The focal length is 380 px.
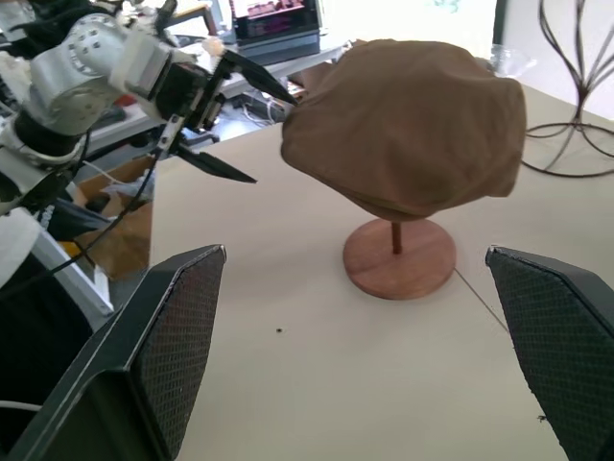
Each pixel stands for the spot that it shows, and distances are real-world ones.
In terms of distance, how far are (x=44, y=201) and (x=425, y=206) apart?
0.41 metres

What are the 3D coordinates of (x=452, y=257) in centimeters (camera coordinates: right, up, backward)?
(18.7, -3.4, -47.0)

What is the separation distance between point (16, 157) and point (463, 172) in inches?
17.10

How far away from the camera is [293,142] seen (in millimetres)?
333

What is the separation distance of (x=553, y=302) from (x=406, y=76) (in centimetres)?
28.4

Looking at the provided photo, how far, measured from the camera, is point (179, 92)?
34.6 centimetres

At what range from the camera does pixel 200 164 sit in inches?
14.92

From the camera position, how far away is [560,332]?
7.4cm

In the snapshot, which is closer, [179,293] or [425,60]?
[179,293]

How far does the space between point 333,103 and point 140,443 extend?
30.4 cm

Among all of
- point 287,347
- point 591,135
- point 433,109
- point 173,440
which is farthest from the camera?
point 591,135

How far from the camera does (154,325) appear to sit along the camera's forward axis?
6.4 centimetres

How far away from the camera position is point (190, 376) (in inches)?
3.00

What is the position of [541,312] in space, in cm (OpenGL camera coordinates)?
(5.1, -1.8, -8.0)

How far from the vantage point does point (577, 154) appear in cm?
58.1

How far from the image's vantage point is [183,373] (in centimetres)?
7.3

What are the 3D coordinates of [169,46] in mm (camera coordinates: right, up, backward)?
(-122, 168, -344)

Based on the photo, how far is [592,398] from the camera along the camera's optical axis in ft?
0.22

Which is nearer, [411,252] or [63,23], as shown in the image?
[63,23]

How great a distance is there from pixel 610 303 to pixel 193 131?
36.4 cm

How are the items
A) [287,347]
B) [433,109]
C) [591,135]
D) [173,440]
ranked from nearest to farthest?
[173,440], [433,109], [287,347], [591,135]

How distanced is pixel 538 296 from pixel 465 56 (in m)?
0.34

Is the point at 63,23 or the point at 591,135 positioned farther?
the point at 591,135
